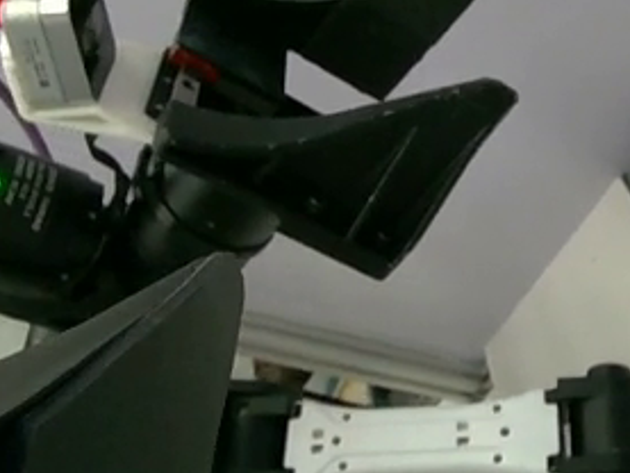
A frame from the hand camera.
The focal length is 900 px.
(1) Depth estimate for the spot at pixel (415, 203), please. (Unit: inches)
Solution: 13.0in, roughly.
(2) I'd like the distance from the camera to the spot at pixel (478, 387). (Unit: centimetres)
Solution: Depth: 102.2cm.
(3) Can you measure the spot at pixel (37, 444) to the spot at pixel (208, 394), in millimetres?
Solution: Somewhere around 50mm.
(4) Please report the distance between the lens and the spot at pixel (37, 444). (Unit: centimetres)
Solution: Its depth is about 8.8cm.
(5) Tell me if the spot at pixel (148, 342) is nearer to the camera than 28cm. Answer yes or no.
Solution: yes
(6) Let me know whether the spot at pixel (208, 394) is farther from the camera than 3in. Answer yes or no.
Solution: yes
